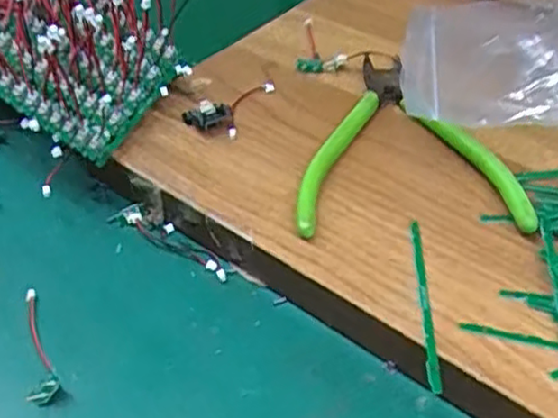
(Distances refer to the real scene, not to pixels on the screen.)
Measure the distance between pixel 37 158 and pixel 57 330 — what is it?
0.453 ft

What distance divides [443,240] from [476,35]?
0.161m

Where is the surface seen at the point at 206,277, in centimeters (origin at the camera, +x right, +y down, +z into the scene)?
(-3.5, 3.3, 33.3)

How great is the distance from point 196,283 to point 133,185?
0.067m

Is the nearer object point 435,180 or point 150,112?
point 435,180

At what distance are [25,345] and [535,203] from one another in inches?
9.50

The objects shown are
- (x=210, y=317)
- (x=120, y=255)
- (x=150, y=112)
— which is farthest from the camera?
(x=150, y=112)

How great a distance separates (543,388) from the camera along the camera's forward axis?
0.839 ft

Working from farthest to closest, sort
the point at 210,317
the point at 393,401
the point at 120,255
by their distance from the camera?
the point at 120,255 > the point at 210,317 > the point at 393,401

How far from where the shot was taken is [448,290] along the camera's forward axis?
0.290 meters

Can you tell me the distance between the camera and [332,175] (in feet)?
1.116

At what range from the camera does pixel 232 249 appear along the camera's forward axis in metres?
0.332

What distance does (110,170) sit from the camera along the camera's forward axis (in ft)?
1.266

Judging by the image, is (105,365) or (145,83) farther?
(145,83)

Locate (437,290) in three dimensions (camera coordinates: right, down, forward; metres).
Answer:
(0.066, 0.034, 0.291)

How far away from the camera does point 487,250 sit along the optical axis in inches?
12.03

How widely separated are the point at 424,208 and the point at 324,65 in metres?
0.126

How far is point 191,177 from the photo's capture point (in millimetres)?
353

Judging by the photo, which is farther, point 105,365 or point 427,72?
point 427,72

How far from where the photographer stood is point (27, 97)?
1.136 feet

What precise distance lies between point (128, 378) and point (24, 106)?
149mm

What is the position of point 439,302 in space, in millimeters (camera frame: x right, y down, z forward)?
(66, 38, 286)

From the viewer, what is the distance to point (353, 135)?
1.193 feet
